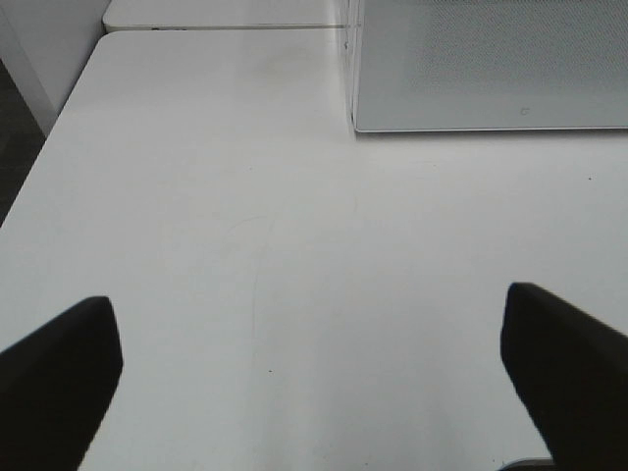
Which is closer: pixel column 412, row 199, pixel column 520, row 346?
Closer: pixel column 520, row 346
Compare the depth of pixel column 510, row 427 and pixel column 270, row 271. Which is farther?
Pixel column 270, row 271, I'd say.
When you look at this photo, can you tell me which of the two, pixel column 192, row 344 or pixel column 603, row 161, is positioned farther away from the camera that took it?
Pixel column 603, row 161, I'd say.
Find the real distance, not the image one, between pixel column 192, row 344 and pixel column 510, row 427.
About 24.2 centimeters, straight-line.
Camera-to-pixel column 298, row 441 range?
Around 33.7 centimeters.
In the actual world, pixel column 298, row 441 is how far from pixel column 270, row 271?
Best guess: 14.4 centimeters.
